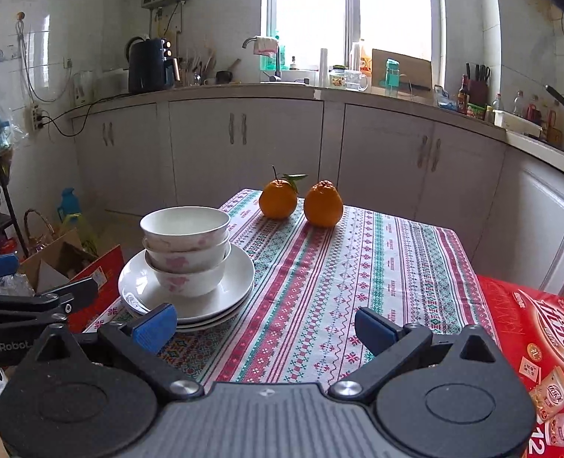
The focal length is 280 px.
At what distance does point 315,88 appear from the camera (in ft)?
3.263

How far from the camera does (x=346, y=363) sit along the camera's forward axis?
282mm

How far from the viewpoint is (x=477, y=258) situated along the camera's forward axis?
1.091 metres

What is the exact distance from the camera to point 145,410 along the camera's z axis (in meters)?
0.041

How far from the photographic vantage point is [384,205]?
1.165 m

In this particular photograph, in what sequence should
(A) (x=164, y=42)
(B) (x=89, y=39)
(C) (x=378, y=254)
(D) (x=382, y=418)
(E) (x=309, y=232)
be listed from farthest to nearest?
(B) (x=89, y=39) → (A) (x=164, y=42) → (E) (x=309, y=232) → (C) (x=378, y=254) → (D) (x=382, y=418)

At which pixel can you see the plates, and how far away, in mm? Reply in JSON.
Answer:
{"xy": [235, 282], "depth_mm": 356}

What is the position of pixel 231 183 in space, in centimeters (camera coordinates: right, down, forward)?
(-23.9, -21.7, 130.2)

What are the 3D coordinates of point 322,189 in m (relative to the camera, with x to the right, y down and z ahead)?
(0.077, -0.076, 0.525)

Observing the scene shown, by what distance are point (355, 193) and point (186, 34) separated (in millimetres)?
1459

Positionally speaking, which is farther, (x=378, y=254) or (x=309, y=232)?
(x=309, y=232)

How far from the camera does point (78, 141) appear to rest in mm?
1400

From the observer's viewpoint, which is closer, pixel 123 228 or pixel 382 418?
pixel 382 418

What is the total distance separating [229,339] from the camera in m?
0.304

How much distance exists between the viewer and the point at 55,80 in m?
1.100

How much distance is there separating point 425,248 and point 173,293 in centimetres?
47.9

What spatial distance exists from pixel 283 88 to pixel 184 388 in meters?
1.147

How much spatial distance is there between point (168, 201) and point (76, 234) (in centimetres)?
60.0
